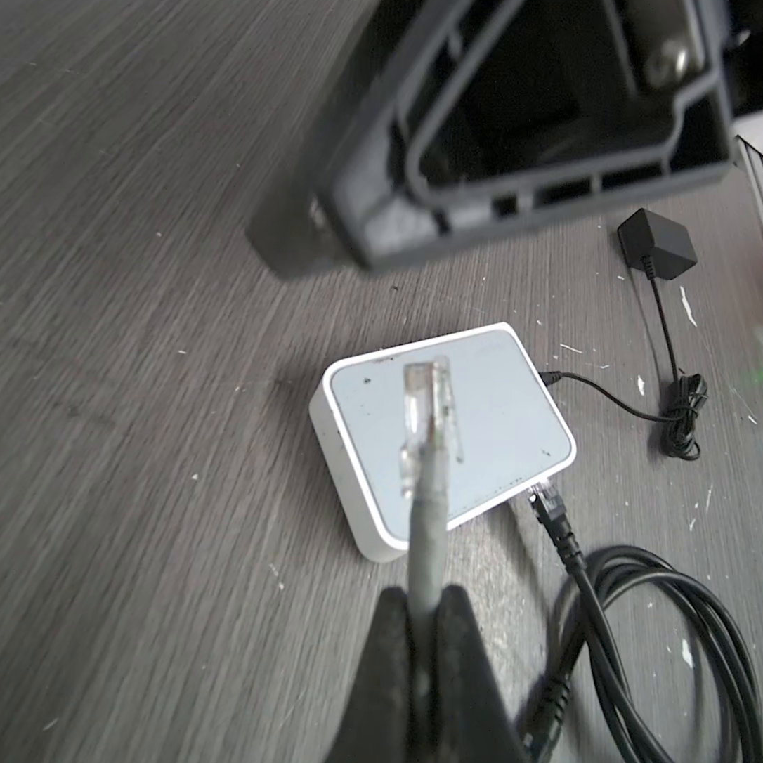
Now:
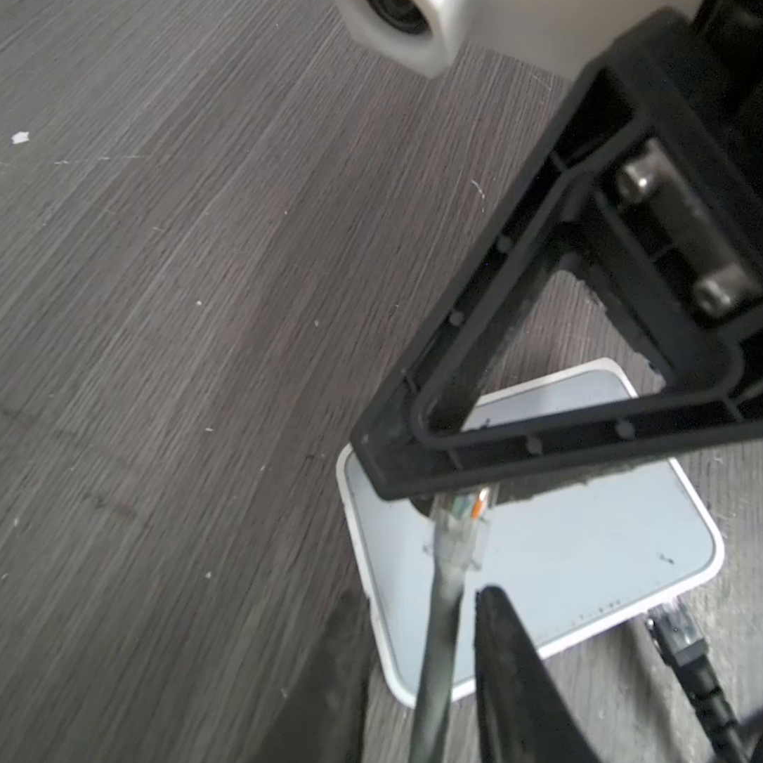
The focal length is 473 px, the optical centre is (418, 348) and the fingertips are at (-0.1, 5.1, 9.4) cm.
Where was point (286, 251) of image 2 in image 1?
[241, 201]
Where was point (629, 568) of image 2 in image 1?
[524, 457]
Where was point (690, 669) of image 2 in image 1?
[556, 522]
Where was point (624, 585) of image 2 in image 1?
[522, 468]
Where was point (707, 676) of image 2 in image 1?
[566, 526]
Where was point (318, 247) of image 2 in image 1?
[271, 203]
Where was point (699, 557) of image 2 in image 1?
[563, 452]
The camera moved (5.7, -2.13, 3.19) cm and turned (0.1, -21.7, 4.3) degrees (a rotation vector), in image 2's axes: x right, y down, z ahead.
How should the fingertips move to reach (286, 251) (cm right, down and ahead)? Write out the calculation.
In image 1: (241, 201)
Lens distortion: small
Without the rotation = (241, 201) rotated by (-0.1, 21.7, -4.3) degrees = (418, 218)
Disparity in x = 418 − 286 = 132 px
Pixels from centre = 418 − 418 = 0 px
Depth = (focal length × move right − pixels from centre × move ahead) / disparity = (473 × 5.7 − 0 × 3.19) / 132 = (2696.1 − 0) / 132 = 2696.1 / 132 = 20.4 cm
Right of the camera ≈ -5.8 cm
Down from the camera ≈ -3.9 cm
From the fingertips = (right, down, depth) − fingertips = (-5.8, -3.9, 20.4) − (-0.1, 5.1, 9.4) = (-5.7, -9.0, 11.0) cm
Is that point where the fingertips would close? no
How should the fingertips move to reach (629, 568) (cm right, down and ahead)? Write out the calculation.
In image 1: (524, 457)
Lens distortion: small
Without the rotation = (524, 457) rotated by (-0.1, 21.7, -4.3) degrees = (751, 461)
Disparity in x = 751 − 629 = 122 px
Pixels from centre = 751 − 418 = 333 px
Depth = (focal length × move right − pixels from centre × move ahead) / disparity = (473 × 5.7 − 333 × 3.19) / 122 = (2696.1 − 1062.27) / 122 = 1633.83 / 122 = 13.4 cm
Right of the camera ≈ 6.0 cm
Down from the camera ≈ 5.9 cm
From the fingertips = (right, down, depth) − fingertips = (6.0, 5.9, 13.4) − (-0.1, 5.1, 9.4) = (6.1, 0.8, 4.0) cm
Is that point where the fingertips would close? no
